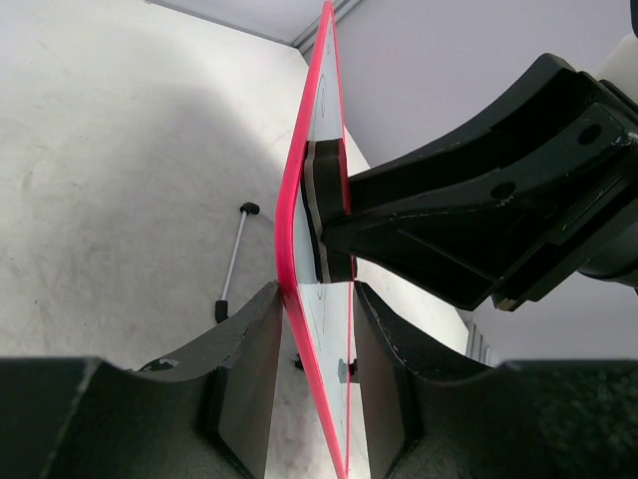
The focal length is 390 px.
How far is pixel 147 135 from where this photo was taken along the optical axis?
1.198 feet

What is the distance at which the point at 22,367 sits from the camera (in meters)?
0.034

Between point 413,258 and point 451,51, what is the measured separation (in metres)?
0.715

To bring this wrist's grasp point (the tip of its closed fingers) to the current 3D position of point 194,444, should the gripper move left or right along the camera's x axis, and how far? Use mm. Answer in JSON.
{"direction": "left", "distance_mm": 18}

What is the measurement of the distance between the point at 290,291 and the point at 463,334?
748 mm

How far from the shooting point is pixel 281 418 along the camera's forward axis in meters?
0.336

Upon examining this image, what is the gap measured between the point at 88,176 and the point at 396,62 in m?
0.681

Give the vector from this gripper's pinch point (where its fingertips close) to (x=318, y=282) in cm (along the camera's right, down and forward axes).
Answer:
(0.0, 0.2, 5.4)

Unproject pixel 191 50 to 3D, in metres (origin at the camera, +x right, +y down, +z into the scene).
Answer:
(-0.166, -0.249, 0.496)

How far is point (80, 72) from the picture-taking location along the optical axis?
33.8 centimetres

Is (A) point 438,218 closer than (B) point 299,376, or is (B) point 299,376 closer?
(A) point 438,218

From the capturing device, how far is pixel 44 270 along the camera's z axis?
0.800ft

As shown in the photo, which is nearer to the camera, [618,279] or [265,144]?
[618,279]

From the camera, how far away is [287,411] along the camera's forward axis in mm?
344

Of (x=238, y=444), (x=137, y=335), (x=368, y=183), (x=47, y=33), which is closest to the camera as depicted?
(x=238, y=444)

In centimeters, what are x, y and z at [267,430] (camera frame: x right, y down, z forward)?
(-1.7, 5.7, 12.0)

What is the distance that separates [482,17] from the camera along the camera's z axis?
2.355 feet

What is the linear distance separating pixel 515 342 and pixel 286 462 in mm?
723

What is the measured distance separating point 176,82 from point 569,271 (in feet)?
1.415

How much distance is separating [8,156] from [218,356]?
272 mm

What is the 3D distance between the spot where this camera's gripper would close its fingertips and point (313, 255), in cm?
4.5

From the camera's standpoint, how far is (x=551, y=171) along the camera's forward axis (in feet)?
0.462

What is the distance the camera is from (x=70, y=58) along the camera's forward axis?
1.104 feet

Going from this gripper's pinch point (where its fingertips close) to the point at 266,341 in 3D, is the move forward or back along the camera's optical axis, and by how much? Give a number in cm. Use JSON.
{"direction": "back", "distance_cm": 3.6}

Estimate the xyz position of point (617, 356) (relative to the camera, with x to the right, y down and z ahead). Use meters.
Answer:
(0.609, 0.228, 0.795)

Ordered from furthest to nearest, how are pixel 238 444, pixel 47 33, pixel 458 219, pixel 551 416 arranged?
pixel 47 33
pixel 458 219
pixel 238 444
pixel 551 416
